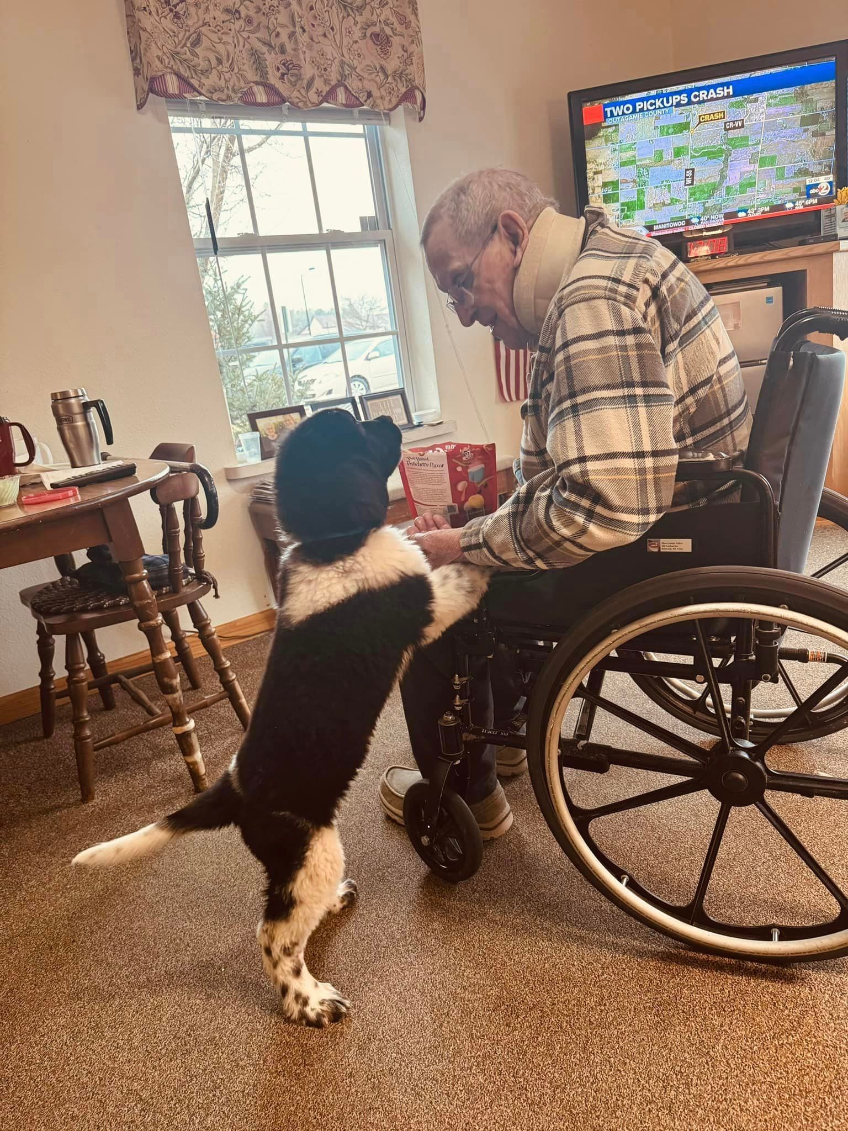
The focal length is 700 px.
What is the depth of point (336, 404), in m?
3.092
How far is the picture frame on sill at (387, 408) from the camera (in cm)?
316.6
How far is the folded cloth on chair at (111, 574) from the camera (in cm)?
197.4
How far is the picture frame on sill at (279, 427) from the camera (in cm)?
285.0
